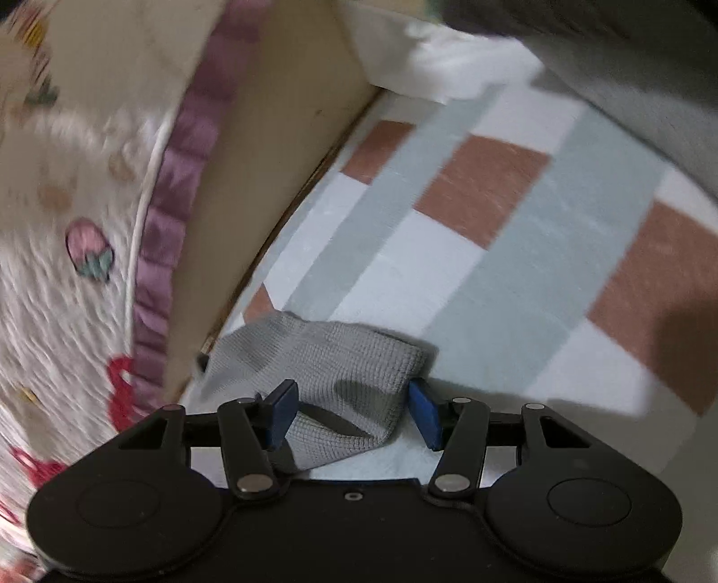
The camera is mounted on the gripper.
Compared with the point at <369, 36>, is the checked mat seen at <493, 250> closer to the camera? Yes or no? Yes
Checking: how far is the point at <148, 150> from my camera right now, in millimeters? Approximately 242 millimeters
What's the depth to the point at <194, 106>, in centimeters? Approximately 23.3 centimeters
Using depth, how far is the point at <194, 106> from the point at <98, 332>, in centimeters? Approximately 28.0 centimeters
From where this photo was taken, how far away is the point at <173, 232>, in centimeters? Approximately 29.3 centimeters
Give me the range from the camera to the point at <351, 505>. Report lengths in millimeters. Approximately 53 millimeters
